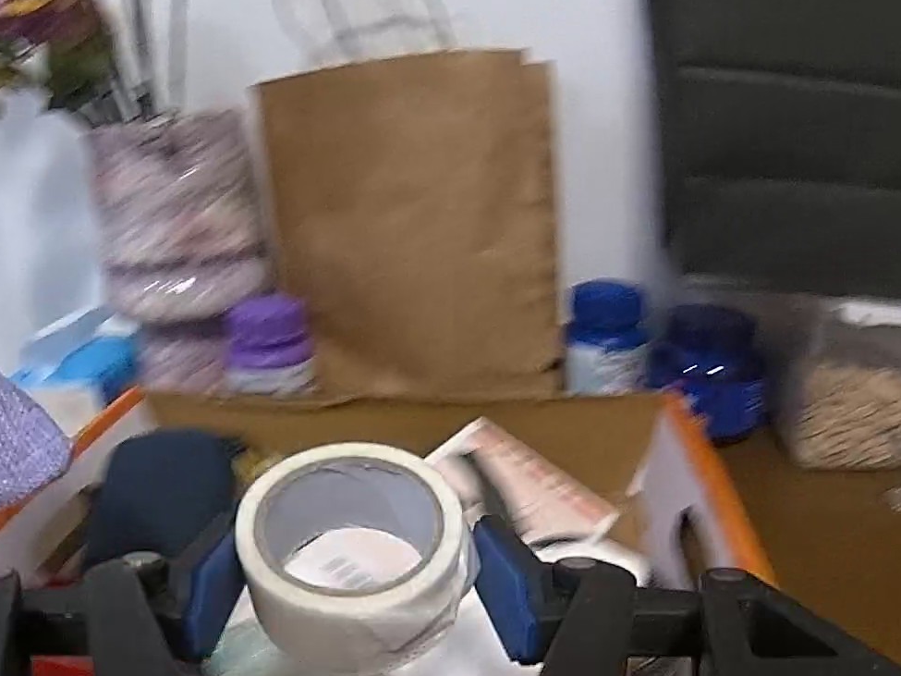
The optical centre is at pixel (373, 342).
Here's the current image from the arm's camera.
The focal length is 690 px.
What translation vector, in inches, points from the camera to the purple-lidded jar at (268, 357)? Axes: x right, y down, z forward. [-2.5, -0.3, 18.2]
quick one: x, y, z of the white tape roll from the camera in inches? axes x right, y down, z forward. [0.0, 1.0, 5.9]
